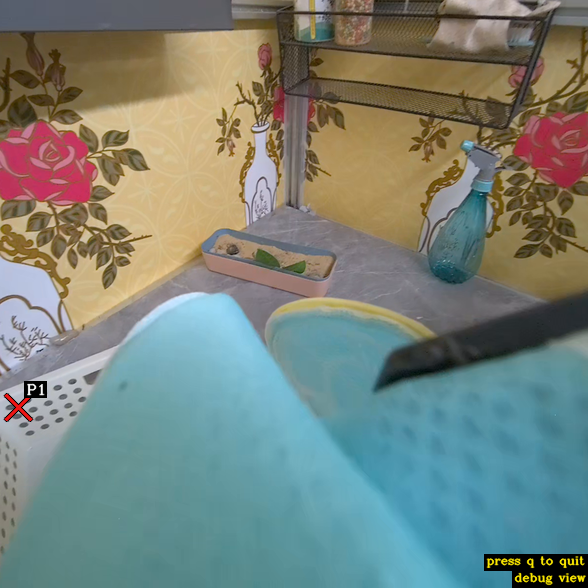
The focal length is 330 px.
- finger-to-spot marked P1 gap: 40.6 cm
